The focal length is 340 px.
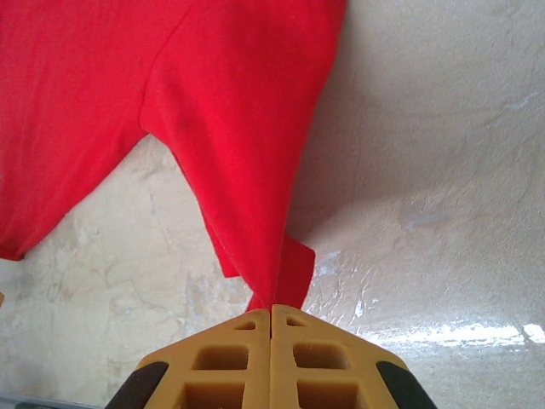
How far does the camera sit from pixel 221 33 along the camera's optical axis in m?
0.194

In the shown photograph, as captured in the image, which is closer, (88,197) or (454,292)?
(454,292)

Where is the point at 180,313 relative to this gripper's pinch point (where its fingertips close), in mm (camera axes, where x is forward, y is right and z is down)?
(181, -74, 58)

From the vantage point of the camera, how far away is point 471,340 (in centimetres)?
15.4

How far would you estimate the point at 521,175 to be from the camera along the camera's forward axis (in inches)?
5.48

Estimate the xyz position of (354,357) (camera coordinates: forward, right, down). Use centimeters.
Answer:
(6.5, 1.7, 3.0)

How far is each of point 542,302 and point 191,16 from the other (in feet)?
0.815

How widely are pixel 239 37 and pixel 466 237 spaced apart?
0.513ft

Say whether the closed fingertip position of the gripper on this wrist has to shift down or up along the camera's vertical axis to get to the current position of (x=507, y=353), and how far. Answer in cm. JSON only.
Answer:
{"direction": "down", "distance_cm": 3.3}

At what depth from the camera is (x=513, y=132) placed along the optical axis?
14.0cm

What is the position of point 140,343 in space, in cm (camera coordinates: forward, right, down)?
(31.3, -12.2, 13.3)

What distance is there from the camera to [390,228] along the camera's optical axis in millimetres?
172

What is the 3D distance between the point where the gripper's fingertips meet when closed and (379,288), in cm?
10.2

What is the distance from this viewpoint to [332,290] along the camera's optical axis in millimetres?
194

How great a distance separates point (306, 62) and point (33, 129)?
36.4cm

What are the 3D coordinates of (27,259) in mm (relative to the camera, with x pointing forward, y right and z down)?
(459, -335, 79)

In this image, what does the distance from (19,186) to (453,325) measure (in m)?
0.490

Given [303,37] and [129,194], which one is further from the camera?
[129,194]

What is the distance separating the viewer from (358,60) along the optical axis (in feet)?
0.575

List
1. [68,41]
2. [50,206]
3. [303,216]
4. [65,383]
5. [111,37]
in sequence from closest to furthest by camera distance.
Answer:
[303,216], [111,37], [68,41], [50,206], [65,383]

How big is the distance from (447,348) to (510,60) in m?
0.133

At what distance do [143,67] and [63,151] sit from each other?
157 millimetres

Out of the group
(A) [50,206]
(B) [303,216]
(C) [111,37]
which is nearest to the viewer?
(B) [303,216]

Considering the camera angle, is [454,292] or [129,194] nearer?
[454,292]

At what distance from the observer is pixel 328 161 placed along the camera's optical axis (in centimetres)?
19.0

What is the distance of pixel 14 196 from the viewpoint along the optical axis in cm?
43.7

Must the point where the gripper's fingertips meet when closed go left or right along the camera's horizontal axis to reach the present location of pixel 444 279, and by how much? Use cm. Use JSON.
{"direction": "right", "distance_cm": 8.2}
